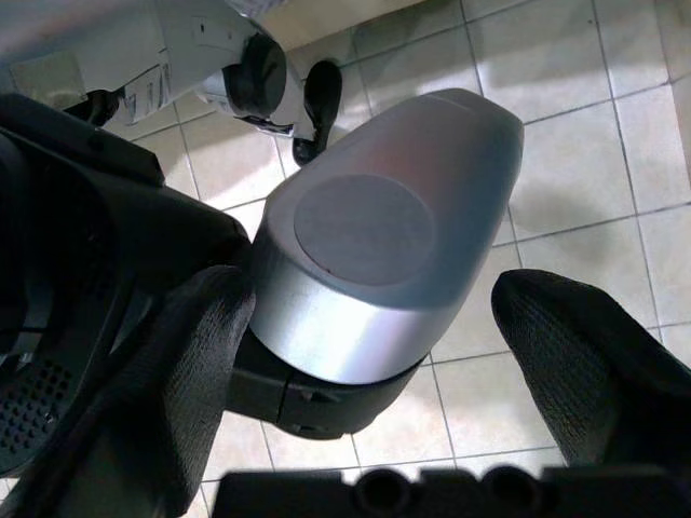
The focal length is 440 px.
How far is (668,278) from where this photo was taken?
27.20 inches

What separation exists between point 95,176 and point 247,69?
321 millimetres

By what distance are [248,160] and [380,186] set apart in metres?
0.693

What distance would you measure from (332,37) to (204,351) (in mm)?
760

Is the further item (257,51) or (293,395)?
(257,51)

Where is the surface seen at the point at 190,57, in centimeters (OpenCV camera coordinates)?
(-11.8, -14.9, 32.7)

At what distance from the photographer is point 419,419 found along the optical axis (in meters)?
0.811

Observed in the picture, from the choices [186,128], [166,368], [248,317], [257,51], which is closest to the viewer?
[166,368]

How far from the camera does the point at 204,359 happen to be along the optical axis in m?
0.077

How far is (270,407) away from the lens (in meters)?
0.159

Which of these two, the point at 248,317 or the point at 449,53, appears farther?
the point at 449,53

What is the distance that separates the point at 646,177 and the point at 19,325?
801 millimetres

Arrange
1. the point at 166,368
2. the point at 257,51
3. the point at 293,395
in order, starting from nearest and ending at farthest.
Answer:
the point at 166,368, the point at 293,395, the point at 257,51

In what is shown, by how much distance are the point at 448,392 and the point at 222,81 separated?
637 mm

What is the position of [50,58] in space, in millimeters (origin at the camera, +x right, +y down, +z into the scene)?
(-146, -97, 214)

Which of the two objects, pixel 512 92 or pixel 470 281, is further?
pixel 512 92

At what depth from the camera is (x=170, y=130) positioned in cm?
83.7

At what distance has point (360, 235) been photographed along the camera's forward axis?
144 mm

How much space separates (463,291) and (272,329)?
0.066 metres

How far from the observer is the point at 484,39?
0.685 meters

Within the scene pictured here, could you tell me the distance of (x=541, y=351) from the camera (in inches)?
3.30

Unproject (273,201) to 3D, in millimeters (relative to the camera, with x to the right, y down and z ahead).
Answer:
(-25, -19, 150)

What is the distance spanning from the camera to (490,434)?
0.784 meters
